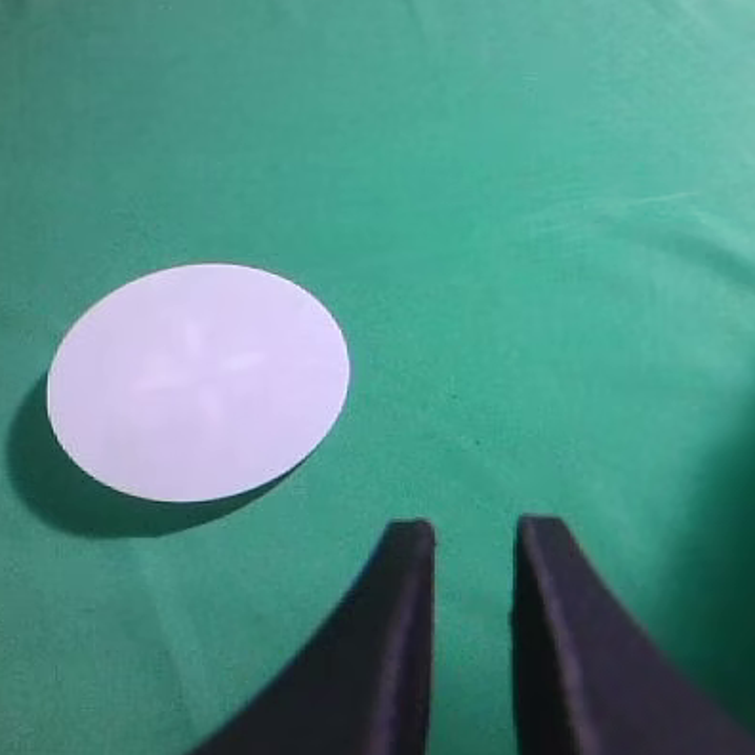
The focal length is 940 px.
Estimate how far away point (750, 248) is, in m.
0.415
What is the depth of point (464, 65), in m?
0.512
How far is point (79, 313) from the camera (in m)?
0.415
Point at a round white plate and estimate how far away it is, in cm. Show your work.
Location: (197, 384)
Opposite edges: (48, 383), (347, 383)
Size in pixels = 347 − 48 = 299 px
Physical size ≈ 11.8 cm
Distance from the camera = focal length × physical size / size in pixels = 940 × 11.8 / 299 = 37.1 cm
